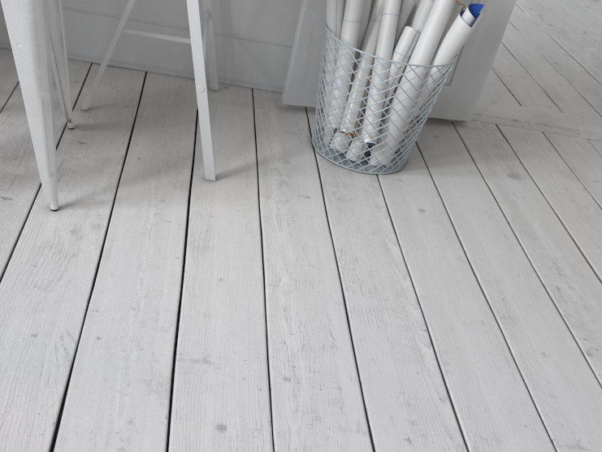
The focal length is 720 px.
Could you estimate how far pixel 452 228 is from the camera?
190 centimetres

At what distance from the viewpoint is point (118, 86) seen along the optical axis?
7.13 feet

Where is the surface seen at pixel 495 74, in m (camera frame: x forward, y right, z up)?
(3.01, 0.80, 0.63)

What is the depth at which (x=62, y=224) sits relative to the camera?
1.55 m

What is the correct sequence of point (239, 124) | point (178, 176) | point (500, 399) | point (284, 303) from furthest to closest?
point (239, 124), point (178, 176), point (284, 303), point (500, 399)

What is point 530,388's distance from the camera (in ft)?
4.74

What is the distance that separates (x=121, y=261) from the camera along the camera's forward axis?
1494 mm

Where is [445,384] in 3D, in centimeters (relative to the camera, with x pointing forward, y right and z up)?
(141, 28, -31)

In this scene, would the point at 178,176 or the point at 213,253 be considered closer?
the point at 213,253

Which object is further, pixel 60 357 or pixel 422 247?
pixel 422 247

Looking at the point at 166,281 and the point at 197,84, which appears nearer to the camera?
the point at 166,281

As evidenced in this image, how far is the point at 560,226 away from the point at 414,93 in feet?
1.85

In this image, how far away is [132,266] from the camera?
4.88 feet

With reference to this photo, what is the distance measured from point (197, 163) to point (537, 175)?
3.55ft

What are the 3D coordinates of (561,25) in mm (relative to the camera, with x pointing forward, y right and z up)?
(3923, 1406, 1081)

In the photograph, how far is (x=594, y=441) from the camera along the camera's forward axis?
1.36m

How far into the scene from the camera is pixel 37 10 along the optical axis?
138 centimetres

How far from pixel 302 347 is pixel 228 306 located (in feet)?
0.57

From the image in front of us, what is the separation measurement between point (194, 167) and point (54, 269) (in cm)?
55

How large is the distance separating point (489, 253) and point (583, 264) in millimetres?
261

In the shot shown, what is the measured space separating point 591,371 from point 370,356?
0.48 meters

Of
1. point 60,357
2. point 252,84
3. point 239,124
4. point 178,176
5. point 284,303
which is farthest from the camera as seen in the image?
point 252,84

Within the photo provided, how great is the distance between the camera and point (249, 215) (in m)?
1.74
